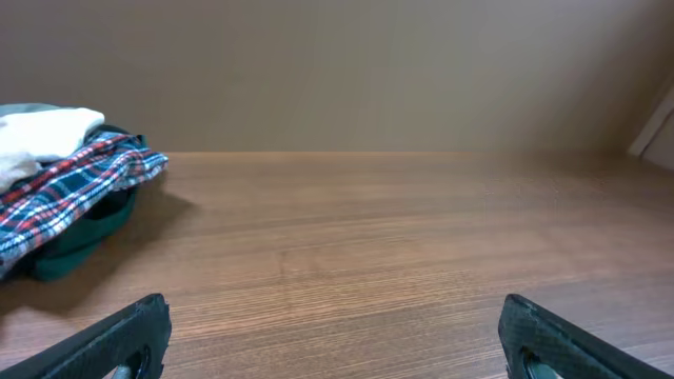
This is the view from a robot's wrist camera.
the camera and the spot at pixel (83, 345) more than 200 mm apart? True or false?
False
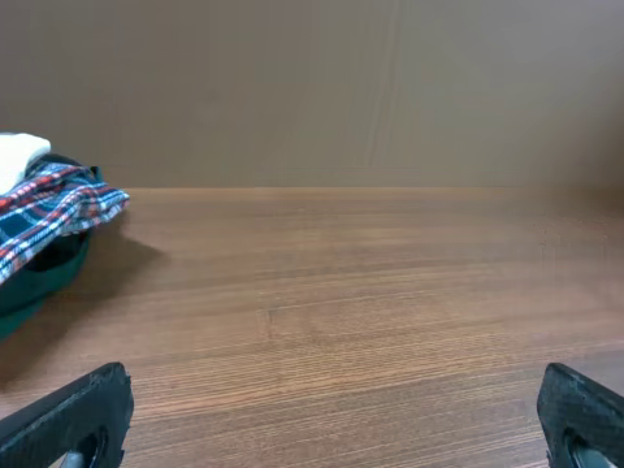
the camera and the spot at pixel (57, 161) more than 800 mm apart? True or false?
False
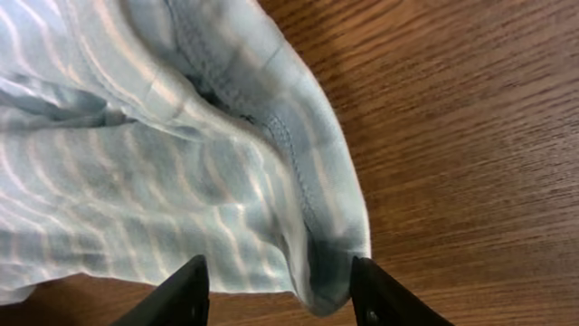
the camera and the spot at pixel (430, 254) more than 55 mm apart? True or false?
True
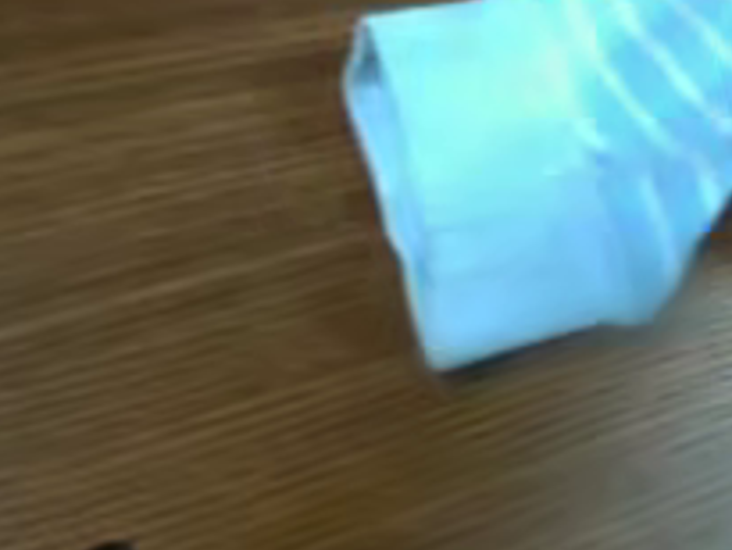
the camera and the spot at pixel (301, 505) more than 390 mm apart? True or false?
False
